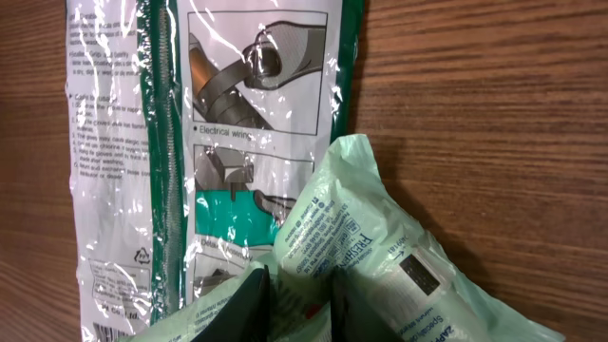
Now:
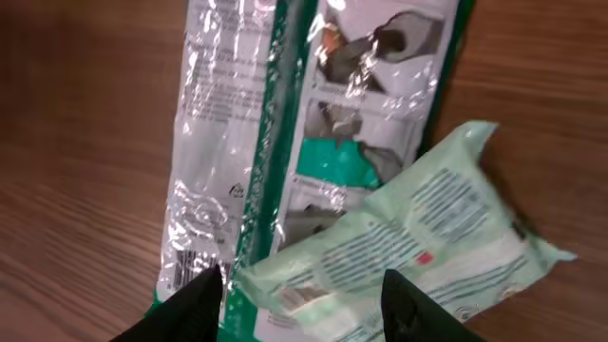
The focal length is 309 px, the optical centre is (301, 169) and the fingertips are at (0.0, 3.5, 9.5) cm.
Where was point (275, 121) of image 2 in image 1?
[165, 173]
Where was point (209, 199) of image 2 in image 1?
[114, 268]
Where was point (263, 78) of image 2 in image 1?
[144, 125]
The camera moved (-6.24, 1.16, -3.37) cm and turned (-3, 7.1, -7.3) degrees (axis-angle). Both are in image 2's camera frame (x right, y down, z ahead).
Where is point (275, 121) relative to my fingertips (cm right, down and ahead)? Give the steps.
Match in image 1: (165, 173)
Lens distortion: small
With the camera's turn undone = (165, 173) rotated by (3, -7.1, 7.3) degrees = (118, 136)
Disparity in x = 118 - 275 = -157 px
Pixels from centre = 118 - 301 = -183 px
Depth = (focal length × move right - pixels from centre × move ahead) / disparity = (309 × (-6.24) - (-183) × (-3.37)) / (-157) = (-1928.16 - 616.71) / (-157) = -2544.87 / (-157) = 16.2 cm
Right of the camera = (x - centre x) × depth / focal length = (275 - 301) × 16.2 / 309 = -1.4 cm
Down from the camera = (y - centre y) × depth / focal length = (121 - 169) × 16.2 / 309 = -2.5 cm
Offset = (right, down, depth) - fingertips = (-1.4, -2.5, 16.2) - (0.0, 3.5, 9.5) = (-1.4, -6.0, 6.7) cm
Between the fingers? no
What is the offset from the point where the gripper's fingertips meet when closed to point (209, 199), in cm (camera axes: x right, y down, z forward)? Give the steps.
Match in image 1: (114, 268)
Lens distortion: small
With the camera's turn undone = (114, 268) rotated by (3, -7.1, 7.3) degrees = (49, 230)
Disparity in x = 49 - 209 = -160 px
Pixels from centre = 49 - 301 = -252 px
Depth = (focal length × move right - pixels from centre × move ahead) / disparity = (309 × (-6.24) - (-252) × (-3.37)) / (-160) = (-1928.16 - 849.24) / (-160) = -2777.4 / (-160) = 17.4 cm
Right of the camera = (x - centre x) × depth / focal length = (209 - 301) × 17.4 / 309 = -5.2 cm
Down from the camera = (y - centre y) × depth / focal length = (199 - 169) × 17.4 / 309 = 1.7 cm
Offset = (right, down, depth) - fingertips = (-5.2, 1.7, 17.4) - (0.0, 3.5, 9.5) = (-5.2, -1.8, 7.9) cm
Between the fingers? no
